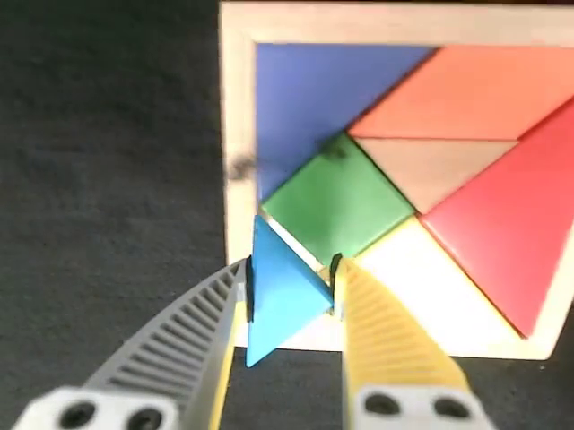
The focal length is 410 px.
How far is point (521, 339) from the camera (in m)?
0.152
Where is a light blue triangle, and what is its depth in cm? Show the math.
Pixel: (279, 300)
Opposite edges: (247, 291), (329, 291)
Span in pixels = 329 − 247 = 82 px
True span ≈ 2.4 cm
Distance from the camera = focal length × true span / span in pixels = 410 × 2.4 / 82 = 12.0 cm
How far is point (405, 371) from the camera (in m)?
0.083
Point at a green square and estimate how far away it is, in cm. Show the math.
Pixel: (336, 205)
Opposite edges: (301, 243), (380, 169)
Span in pixels = √((380 − 301)² + (243 − 169)²) = 108 px
True span ≈ 3.5 cm
Distance from the camera = focal length × true span / span in pixels = 410 × 3.5 / 108 = 13.3 cm
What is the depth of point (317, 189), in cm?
12.8
